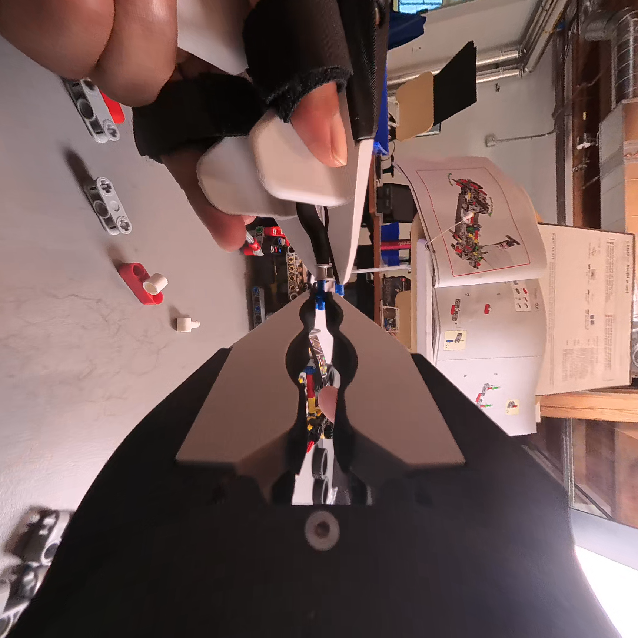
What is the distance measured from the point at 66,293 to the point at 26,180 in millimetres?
41

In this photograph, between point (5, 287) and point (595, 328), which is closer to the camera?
point (5, 287)

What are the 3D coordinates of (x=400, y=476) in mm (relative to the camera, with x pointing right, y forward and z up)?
(18, 63, -34)

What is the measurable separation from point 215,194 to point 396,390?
0.099 meters

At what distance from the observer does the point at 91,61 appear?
0.268ft

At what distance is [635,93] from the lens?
2503mm

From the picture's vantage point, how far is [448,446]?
0.066 metres

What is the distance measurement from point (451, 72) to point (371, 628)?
2.240m

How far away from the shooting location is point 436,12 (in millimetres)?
3896

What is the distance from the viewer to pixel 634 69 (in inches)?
99.70

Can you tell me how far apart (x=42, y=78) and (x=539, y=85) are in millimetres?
5795

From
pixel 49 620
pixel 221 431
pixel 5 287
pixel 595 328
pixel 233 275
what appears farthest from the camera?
pixel 595 328

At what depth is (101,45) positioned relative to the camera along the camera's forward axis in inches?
3.08

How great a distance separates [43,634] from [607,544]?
25.22 inches

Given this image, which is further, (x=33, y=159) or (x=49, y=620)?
(x=33, y=159)

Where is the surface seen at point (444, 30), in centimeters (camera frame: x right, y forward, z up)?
(168.2, 397.6, 382.3)

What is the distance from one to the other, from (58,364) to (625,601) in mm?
686

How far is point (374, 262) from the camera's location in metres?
1.664

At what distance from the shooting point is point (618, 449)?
10.069 ft

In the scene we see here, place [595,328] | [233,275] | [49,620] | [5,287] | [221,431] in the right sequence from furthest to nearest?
[595,328]
[233,275]
[5,287]
[221,431]
[49,620]

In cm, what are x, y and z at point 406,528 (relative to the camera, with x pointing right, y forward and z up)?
(1.5, 4.9, -3.5)

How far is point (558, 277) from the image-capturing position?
1.622ft

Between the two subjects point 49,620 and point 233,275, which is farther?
point 233,275
